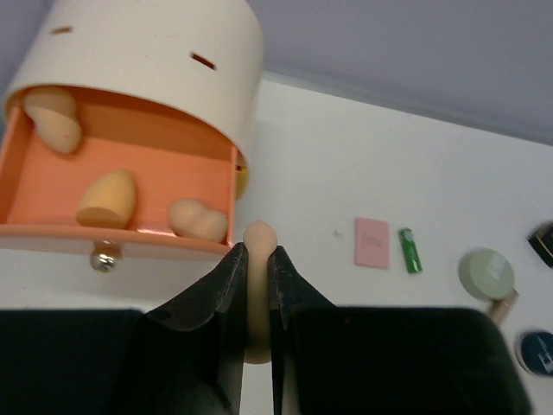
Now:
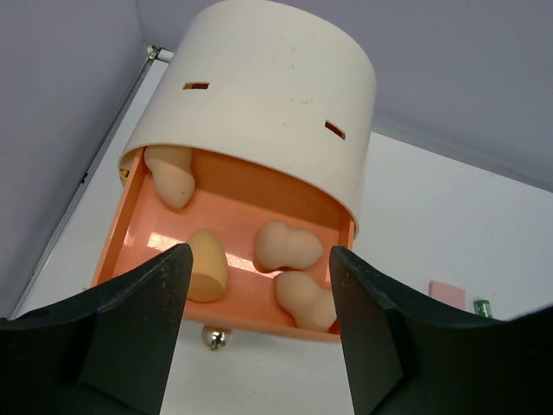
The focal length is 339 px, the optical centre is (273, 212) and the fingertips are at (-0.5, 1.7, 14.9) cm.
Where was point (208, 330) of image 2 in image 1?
[95, 255]
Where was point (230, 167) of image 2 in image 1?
[118, 113]
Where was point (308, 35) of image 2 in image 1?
out of view
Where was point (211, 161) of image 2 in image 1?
[98, 109]
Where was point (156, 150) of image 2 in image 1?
[33, 97]
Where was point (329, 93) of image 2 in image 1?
[195, 28]
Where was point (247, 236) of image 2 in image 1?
[141, 174]
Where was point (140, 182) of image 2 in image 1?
[27, 134]
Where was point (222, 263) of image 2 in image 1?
[118, 198]
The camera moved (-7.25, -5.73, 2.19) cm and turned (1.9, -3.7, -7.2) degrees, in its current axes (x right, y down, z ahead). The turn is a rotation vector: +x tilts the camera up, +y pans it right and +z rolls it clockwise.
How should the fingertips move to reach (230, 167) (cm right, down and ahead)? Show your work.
In image 1: (118, 113)
Lens distortion: small
Without the rotation = (118, 113) rotated by (-1.9, 3.7, 7.2) degrees = (157, 111)
Disparity in x = 157 - 230 = -73 px
Pixels from centre = 157 - 273 = -116 px
Depth = (focal length * move right - pixels from centre * move ahead) / disparity = (339 * (-7.25) - (-116) * 2.19) / (-73) = (-2457.75 - (-254.04)) / (-73) = -2203.71 / (-73) = 30.2 cm
Right of the camera = (x - centre x) * depth / focal length = (230 - 273) * 30.2 / 339 = -3.8 cm
Down from the camera = (y - centre y) * depth / focal length = (167 - 212) * 30.2 / 339 = -4.0 cm
From the fingertips = (right, down, depth) - fingertips = (-3.8, -4.0, 30.2) - (-0.5, 1.7, 14.9) = (-3.3, -5.7, 15.3) cm
Between the fingers? no
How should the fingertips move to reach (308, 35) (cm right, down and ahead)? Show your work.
In image 1: out of view, so can't triangulate
Depth: about 28.3 cm
Right of the camera: about 2.9 cm
Down from the camera: about -15.0 cm
From the fingertips = (right, down, depth) - fingertips = (2.9, -15.0, 28.3) - (-0.5, 1.7, 14.9) = (3.4, -16.7, 13.4) cm
Between the fingers? no
